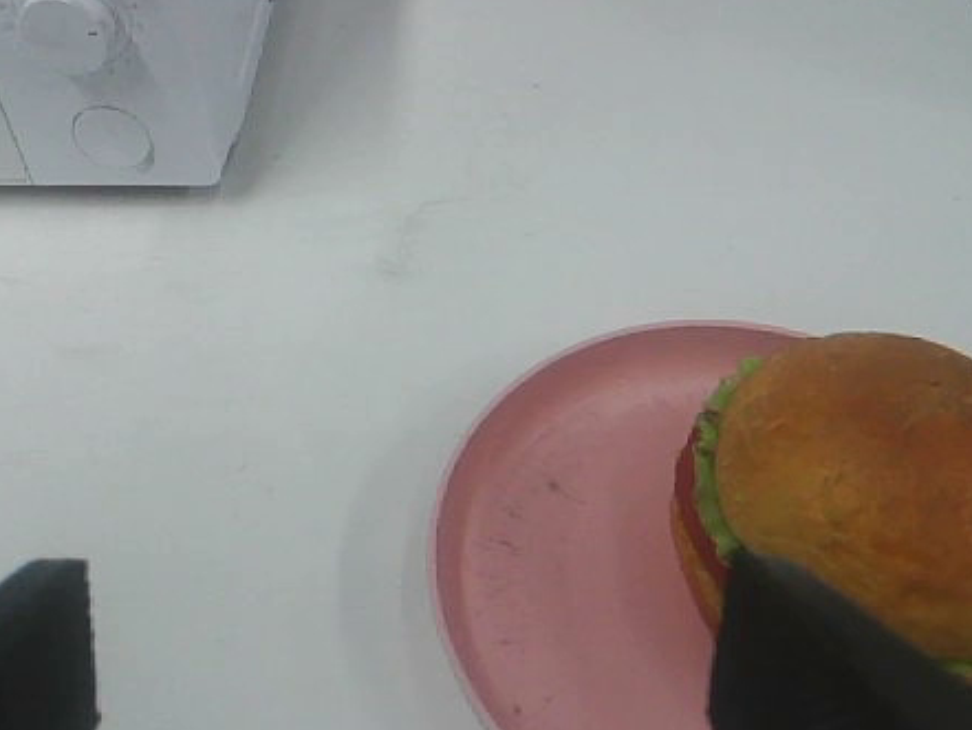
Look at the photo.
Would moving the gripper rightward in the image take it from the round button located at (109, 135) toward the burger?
Yes.
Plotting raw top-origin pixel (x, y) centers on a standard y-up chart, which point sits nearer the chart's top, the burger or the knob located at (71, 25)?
The burger.
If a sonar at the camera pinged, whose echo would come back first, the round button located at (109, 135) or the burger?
The burger.
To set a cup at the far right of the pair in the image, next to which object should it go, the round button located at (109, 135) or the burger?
The burger.
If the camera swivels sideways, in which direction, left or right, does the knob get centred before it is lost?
Left.
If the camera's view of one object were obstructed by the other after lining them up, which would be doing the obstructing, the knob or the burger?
The burger.
